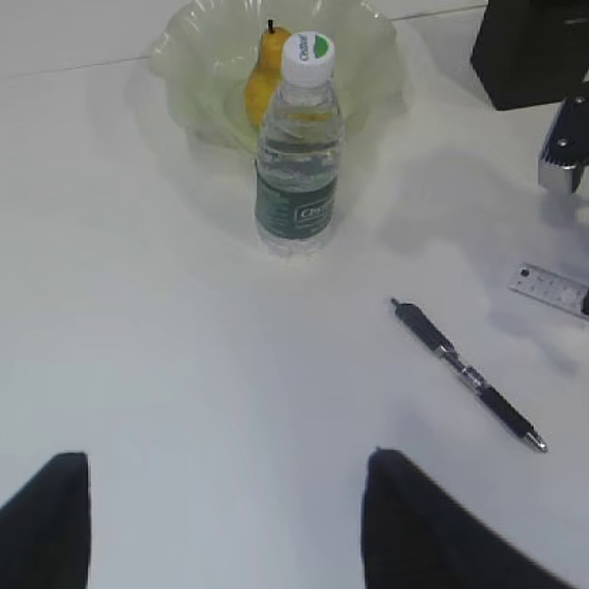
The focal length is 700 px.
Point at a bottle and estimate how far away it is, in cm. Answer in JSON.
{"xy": [298, 159], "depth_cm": 46.7}
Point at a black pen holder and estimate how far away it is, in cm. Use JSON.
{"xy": [538, 46], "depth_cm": 57.1}
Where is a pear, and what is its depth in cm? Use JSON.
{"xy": [263, 81], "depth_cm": 58.7}
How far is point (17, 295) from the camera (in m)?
0.553
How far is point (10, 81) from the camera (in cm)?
68.6
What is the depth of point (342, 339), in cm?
51.8
